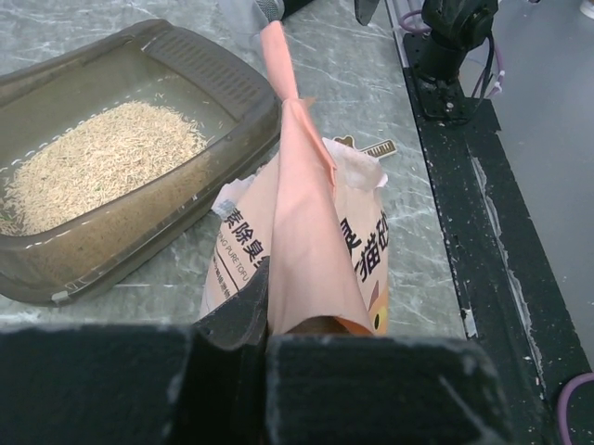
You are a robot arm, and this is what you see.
what depth is the spot at [539, 235] at
(A) 243 millimeters
(B) 436 millimeters
Answer:
(B) 436 millimeters
Find the depth of the spot at [303, 52].
(A) 589 millimeters
(B) 1221 millimeters
(C) 2534 millimeters
Answer:
(A) 589 millimeters
How far is the spot at [539, 235] located from the spot at [583, 195]?
(A) 371 millimeters
(B) 105 millimeters
(C) 244 millimeters
(D) 160 millimeters
Answer:
(B) 105 millimeters
The spot at [113, 186] is how far from the spot at [137, 26]?
(A) 416 millimeters
(B) 212 millimeters
Answer:
(B) 212 millimeters
Let me know how far beyond the spot at [473, 380] the spot at [583, 195] sits along the viewing direction.
(A) 1913 millimeters
(B) 442 millimeters
(C) 920 millimeters
(D) 213 millimeters
Answer:
(B) 442 millimeters
